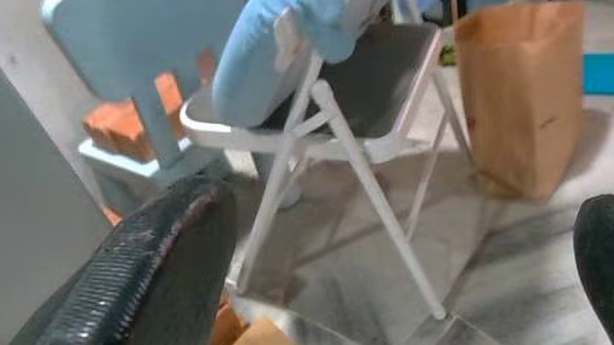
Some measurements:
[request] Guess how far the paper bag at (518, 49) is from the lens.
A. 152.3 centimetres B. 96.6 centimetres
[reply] B. 96.6 centimetres
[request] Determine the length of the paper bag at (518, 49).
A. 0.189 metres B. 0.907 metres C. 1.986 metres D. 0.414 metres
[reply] D. 0.414 metres
